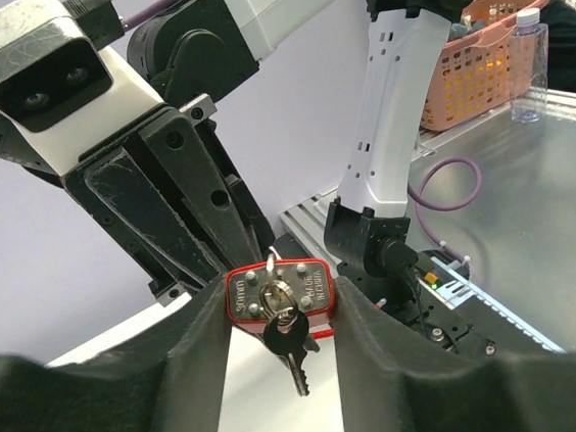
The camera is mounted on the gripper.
Q1. Can you tell how far the point at (x=392, y=224) is from the camera?
A) 130 mm
B) 230 mm
C) 407 mm
D) 719 mm
A1. C) 407 mm

Q2. Could you estimate how much farther the point at (x=568, y=21) is from the camera than the point at (x=339, y=181)?
A) 179 mm
B) 313 mm
A2. B) 313 mm

Q3. Say the depth of the point at (x=565, y=279).
A) 272 mm
B) 169 mm
C) 436 mm
D) 699 mm
A3. C) 436 mm

Q4. Let me know the depth of the point at (x=127, y=362).
A) 70 mm
B) 37 mm
A4. A) 70 mm

